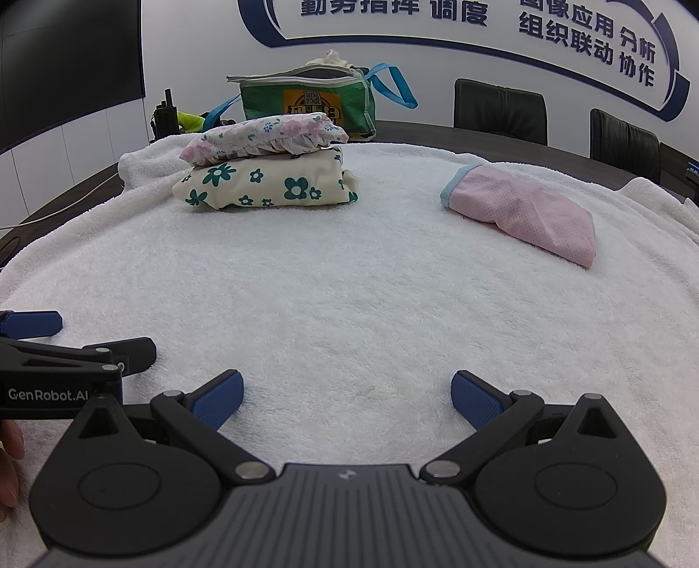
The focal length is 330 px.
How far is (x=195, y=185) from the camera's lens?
295mm

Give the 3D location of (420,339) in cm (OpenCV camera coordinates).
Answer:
(4.0, 2.3, 17.6)

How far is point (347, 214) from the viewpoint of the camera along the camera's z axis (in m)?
0.300

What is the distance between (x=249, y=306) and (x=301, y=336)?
44 mm

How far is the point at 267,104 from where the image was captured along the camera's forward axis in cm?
56.4

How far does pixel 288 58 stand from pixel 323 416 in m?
2.678

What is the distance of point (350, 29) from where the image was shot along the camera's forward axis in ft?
5.893

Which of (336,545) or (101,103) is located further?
(101,103)

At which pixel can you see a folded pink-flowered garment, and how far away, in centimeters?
[266,135], 27.4 centimeters

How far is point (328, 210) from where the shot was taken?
306mm

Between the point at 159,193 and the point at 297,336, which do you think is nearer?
the point at 297,336

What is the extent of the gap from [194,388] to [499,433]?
0.140 meters

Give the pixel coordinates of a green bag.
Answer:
(305,98)

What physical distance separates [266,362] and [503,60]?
2.636m

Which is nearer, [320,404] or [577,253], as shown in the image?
[320,404]

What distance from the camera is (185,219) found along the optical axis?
306 millimetres

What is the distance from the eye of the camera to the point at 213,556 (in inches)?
1.27

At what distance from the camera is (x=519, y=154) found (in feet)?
1.953

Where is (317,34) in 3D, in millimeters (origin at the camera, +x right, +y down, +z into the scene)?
(-224, -1956, 1849)

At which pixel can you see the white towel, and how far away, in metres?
[349, 284], 0.215 metres
